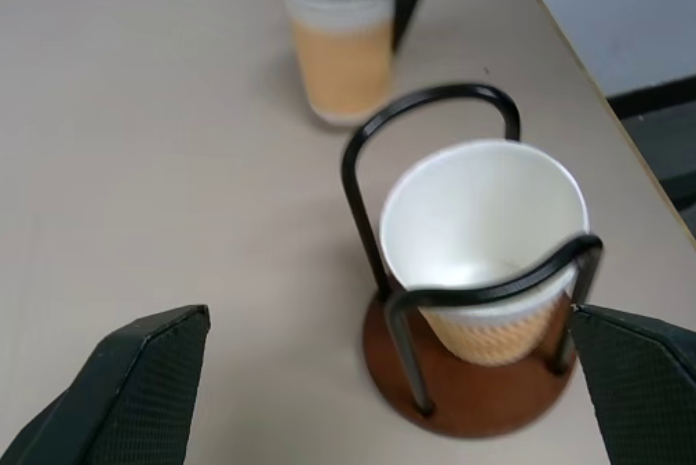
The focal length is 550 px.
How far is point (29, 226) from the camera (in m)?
0.41
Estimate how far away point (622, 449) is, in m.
0.09
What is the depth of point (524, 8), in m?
0.41
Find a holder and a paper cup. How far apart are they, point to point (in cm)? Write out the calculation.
Holder: pixel (449, 396), depth ≈ 26.6 cm
Paper cup: pixel (343, 18), depth ≈ 30.0 cm
Offset in the image plane ≈ 20.9 cm
Depth offset = 30.0 - 26.6 = 3.4 cm
Total distance = √(offset in the image plane² + depth offset²) = √(20.9² + 3.4²) = 21.2 cm
